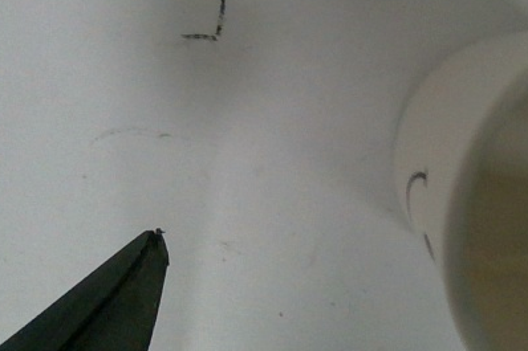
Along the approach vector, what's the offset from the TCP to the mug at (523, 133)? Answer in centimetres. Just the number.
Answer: 7.9
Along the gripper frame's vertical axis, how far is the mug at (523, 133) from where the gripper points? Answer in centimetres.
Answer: down 2.8
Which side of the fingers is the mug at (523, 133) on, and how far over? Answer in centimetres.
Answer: right 6.2
